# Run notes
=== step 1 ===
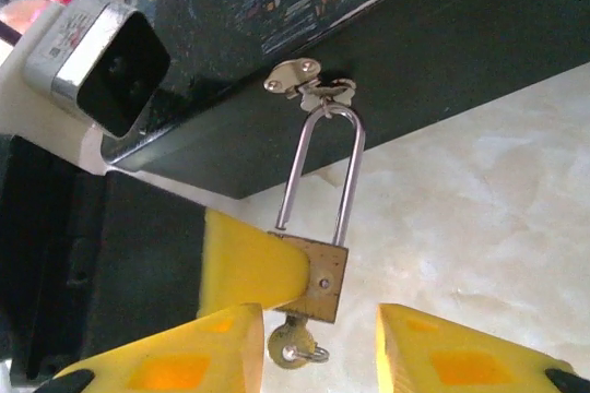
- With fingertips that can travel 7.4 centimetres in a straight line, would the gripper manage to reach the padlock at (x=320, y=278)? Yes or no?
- yes
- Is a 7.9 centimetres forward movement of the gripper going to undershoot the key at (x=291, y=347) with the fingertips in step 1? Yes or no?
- no
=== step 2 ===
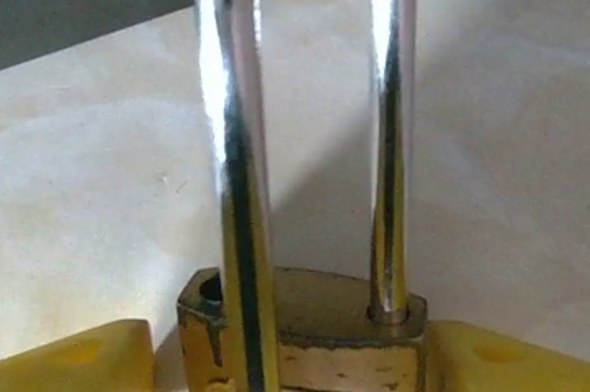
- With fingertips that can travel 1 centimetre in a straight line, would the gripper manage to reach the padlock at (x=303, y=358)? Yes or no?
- no
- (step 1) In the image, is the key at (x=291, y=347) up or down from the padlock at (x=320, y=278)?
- down
